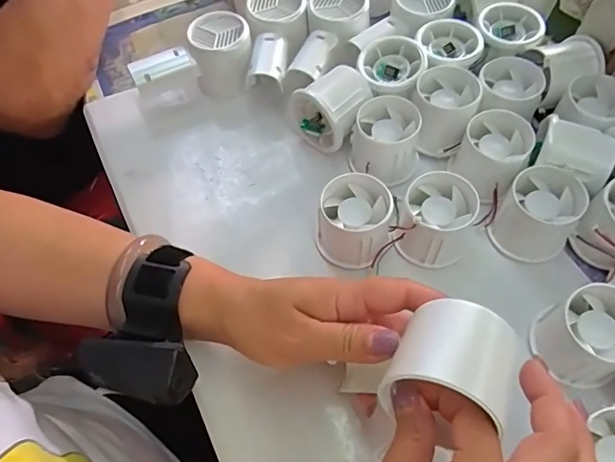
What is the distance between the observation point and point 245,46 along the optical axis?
42.7 cm

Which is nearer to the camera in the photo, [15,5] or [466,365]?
[466,365]

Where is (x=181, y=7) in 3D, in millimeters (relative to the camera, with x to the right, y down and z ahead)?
(-139, -245, 531)

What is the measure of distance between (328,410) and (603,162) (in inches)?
10.56

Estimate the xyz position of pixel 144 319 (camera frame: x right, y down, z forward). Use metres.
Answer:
(-0.100, 0.054, 0.285)

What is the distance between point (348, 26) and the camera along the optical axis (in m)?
0.435

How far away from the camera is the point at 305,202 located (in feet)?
1.319

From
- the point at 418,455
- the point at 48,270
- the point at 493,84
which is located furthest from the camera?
the point at 493,84

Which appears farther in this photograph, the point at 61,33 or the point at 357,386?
the point at 61,33

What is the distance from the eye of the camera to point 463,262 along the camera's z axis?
35.2 centimetres

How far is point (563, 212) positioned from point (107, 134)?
1.280 ft

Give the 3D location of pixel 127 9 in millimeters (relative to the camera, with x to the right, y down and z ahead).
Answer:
(-197, -241, 530)

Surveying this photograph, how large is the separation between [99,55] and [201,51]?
13.8 centimetres

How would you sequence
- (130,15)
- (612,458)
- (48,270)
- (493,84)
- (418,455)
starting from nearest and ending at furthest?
(418,455) < (612,458) < (48,270) < (493,84) < (130,15)

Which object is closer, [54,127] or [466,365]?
[466,365]

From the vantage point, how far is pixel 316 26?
0.439 metres

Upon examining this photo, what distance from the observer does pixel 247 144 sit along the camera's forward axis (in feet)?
1.395

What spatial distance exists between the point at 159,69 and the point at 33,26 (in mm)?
141

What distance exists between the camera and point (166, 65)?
424mm

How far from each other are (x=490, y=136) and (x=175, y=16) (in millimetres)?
365

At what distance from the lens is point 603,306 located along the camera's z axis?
0.970 ft

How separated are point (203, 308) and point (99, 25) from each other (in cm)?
35.2

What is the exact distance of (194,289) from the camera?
0.281 meters
